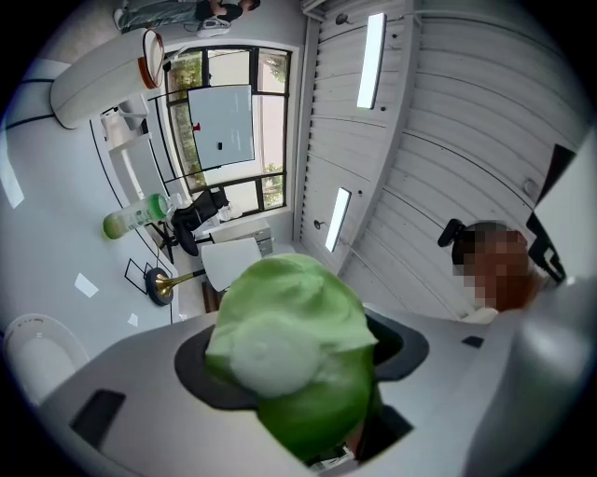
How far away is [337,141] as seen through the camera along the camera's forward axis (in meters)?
2.032

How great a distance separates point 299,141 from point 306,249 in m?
3.044

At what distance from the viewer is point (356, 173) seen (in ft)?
6.431

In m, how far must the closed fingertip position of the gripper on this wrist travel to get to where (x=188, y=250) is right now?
2.080

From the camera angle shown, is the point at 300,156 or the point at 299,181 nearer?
the point at 300,156

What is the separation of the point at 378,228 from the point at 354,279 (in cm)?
128.2

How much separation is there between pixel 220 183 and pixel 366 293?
3742 mm

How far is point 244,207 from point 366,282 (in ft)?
10.472

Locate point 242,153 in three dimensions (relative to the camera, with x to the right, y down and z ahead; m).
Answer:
(-0.944, -1.408, 2.026)

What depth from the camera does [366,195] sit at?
1.729 m

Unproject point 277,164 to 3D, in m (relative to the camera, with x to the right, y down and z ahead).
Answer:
(-0.546, -1.773, 3.120)

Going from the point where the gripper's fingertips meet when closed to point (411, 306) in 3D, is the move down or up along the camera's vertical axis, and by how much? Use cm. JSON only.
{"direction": "down", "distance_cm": 99.2}

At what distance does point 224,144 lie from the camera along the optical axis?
179.1 centimetres

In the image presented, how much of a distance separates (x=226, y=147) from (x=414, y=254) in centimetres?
311.1

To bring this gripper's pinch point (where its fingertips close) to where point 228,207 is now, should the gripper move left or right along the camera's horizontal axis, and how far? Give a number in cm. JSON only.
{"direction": "left", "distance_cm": 141.2}

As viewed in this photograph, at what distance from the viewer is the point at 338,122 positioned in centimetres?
185.9

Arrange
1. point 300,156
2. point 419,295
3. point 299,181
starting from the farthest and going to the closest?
point 299,181 → point 300,156 → point 419,295

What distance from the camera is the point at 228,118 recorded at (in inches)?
61.36

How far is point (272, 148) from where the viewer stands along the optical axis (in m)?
2.822

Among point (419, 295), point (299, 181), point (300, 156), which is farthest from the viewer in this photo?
point (299, 181)

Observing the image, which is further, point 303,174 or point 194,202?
point 303,174

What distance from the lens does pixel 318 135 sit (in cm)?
234.5

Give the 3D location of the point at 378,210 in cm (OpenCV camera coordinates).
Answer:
(110.8, -40.8, 184.9)

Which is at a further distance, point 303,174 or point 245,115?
point 303,174

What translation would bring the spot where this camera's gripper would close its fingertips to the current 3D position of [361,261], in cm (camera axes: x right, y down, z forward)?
(109.9, 36.0, 232.7)

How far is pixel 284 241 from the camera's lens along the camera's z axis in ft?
14.853

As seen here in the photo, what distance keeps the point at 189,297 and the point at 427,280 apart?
143.36 inches
